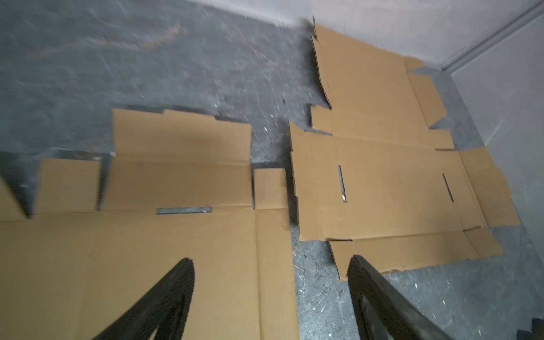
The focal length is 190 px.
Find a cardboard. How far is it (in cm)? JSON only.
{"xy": [412, 197], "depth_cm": 35.7}
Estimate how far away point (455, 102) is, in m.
0.54
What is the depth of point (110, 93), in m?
0.24
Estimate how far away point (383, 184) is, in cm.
34.3
